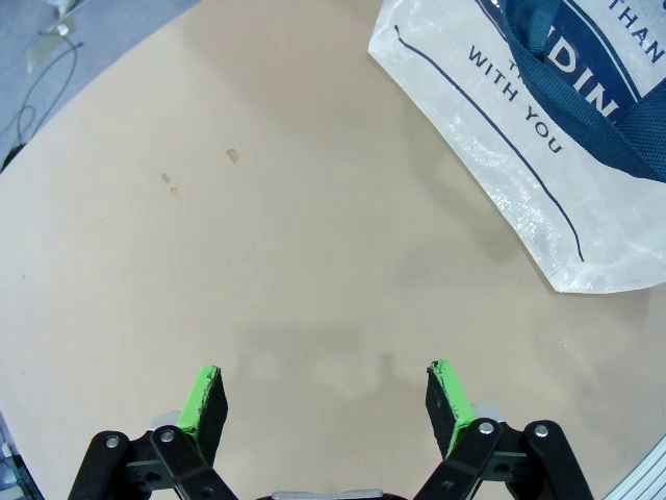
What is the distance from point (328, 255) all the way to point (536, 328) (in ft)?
0.546

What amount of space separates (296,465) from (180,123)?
0.949 ft

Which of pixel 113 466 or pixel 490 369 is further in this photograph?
pixel 490 369

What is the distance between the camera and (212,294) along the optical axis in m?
0.269

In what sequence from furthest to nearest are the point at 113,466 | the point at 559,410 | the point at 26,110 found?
the point at 26,110 > the point at 559,410 > the point at 113,466

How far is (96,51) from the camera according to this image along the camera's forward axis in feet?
3.878

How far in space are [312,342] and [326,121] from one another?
0.169m

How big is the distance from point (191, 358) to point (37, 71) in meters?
1.799

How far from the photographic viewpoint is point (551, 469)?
76 mm

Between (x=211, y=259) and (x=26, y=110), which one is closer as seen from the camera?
(x=211, y=259)

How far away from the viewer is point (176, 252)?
0.276 meters

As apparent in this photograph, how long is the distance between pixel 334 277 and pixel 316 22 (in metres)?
0.236

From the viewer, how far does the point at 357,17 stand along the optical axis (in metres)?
0.303

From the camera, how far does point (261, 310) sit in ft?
0.869

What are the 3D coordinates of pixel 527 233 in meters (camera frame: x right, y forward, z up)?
(0.153, 0.259, 0.018)

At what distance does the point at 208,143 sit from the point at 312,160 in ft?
0.291

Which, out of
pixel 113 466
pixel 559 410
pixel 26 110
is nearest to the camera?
pixel 113 466

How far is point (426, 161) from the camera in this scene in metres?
0.277

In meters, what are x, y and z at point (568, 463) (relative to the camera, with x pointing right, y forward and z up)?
(0.066, 0.076, -0.055)

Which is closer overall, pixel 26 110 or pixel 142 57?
pixel 142 57

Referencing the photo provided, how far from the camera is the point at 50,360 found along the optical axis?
267mm

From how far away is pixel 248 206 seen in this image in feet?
0.913

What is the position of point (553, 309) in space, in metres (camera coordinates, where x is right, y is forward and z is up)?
(0.174, 0.251, -0.040)
